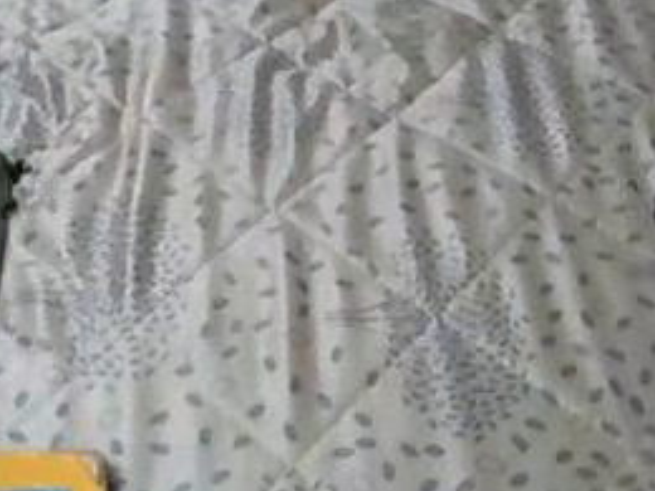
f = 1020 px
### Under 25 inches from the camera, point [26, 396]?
Yep.

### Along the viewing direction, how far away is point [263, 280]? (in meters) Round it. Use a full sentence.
The distance between the lens and point [263, 280] is 0.50 meters.

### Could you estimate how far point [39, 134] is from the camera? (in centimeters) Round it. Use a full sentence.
The range from the camera to point [39, 134] is 55 centimeters.

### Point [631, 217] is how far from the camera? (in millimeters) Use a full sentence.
The camera sees point [631, 217] at a depth of 530 millimeters.

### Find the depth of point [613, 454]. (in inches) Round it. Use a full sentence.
From the viewpoint of this photo, point [613, 454] is 18 inches away.

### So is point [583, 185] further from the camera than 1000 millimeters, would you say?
Nope.

